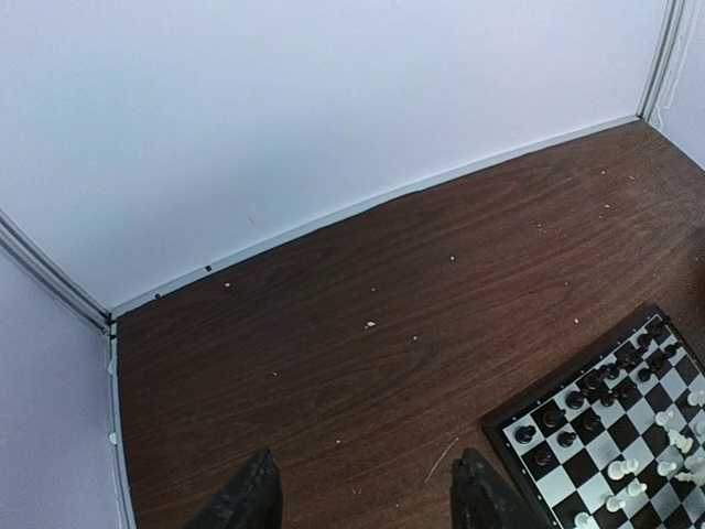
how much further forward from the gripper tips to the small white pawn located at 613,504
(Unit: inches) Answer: About 3.3 inches, forward only.
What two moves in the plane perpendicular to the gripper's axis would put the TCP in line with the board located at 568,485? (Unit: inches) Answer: Go 7.8 inches right and 8.5 inches down.
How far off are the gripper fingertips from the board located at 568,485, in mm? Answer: roughly 314 millimetres
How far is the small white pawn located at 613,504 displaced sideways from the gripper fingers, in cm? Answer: Should be 24.1 centimetres right.
